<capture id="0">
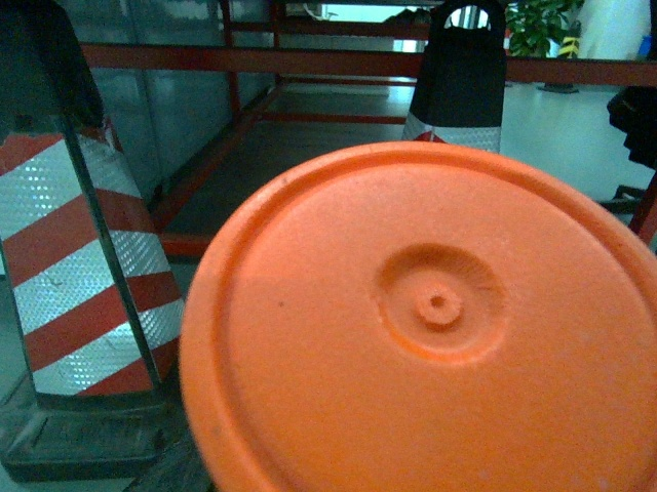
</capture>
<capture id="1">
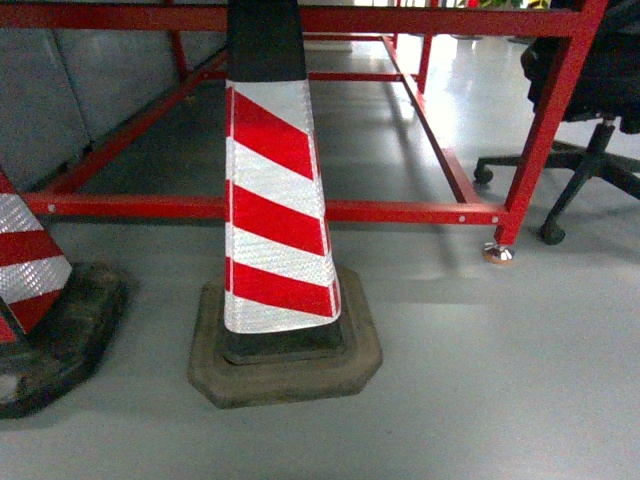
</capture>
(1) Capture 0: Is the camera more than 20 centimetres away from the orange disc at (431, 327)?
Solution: No.
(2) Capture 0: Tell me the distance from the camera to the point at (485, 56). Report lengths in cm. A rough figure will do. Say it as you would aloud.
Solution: Fifty-two centimetres.
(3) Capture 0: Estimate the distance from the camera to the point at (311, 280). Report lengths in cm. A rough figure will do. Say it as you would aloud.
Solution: Eight centimetres.
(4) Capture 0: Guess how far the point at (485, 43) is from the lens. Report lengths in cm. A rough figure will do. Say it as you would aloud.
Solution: Fifty-two centimetres.
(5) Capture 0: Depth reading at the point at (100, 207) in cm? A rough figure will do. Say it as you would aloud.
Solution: Fifty-four centimetres.
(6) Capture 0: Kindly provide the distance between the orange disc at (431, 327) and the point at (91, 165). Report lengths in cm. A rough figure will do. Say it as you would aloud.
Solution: Fifty-seven centimetres.
